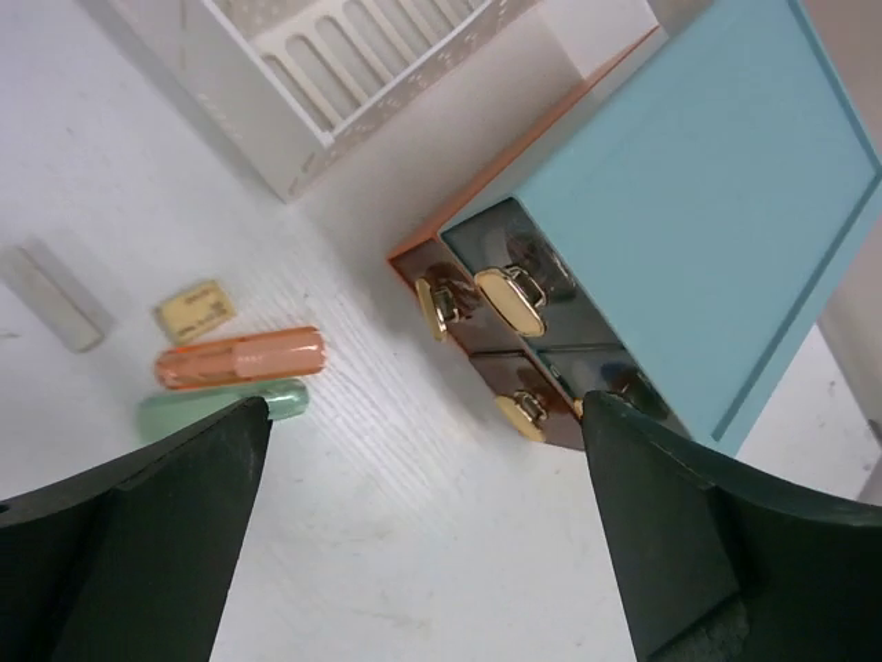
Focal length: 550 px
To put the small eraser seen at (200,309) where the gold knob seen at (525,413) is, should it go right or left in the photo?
right
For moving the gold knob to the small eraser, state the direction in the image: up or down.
up
